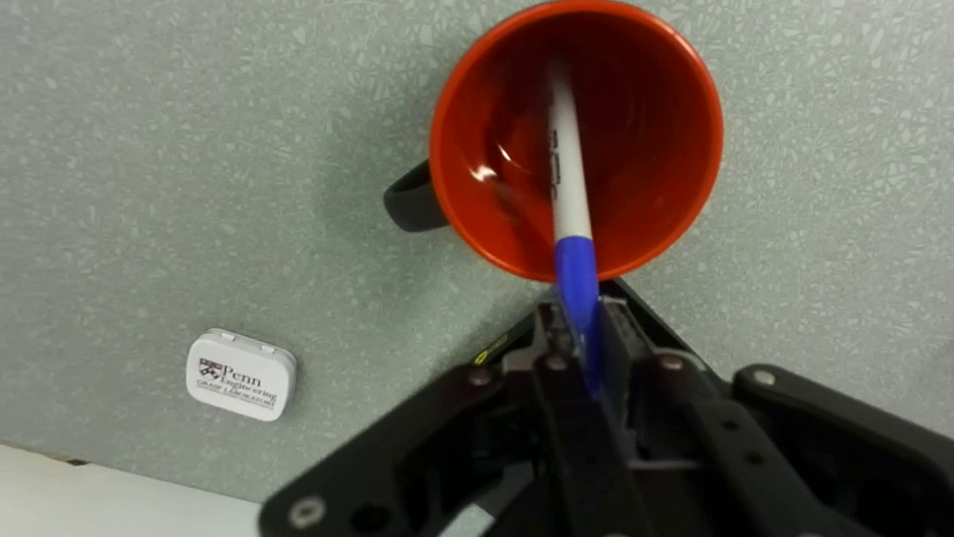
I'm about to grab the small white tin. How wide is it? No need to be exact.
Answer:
About 6 centimeters, judging by the image.
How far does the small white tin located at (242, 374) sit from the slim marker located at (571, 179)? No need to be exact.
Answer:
It comes to 23 centimeters.
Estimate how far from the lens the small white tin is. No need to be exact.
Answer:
Somewhere near 31 centimeters.
